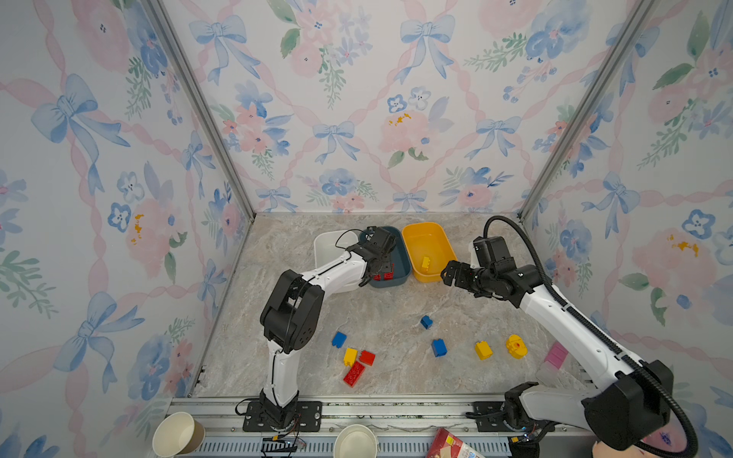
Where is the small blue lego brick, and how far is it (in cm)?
(425, 320), 89.8 cm
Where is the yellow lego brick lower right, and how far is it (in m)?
(483, 349), 0.846 m
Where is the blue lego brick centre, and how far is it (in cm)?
(438, 347), 85.3 cm
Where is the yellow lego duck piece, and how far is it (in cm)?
(514, 342), 85.3 cm
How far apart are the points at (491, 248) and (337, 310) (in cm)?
54.6
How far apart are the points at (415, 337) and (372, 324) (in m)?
0.14
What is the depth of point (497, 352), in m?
0.87
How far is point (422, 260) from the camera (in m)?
1.04
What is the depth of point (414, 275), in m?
1.03
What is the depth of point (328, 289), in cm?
56.0
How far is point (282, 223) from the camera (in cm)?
120.5
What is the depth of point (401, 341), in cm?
88.9
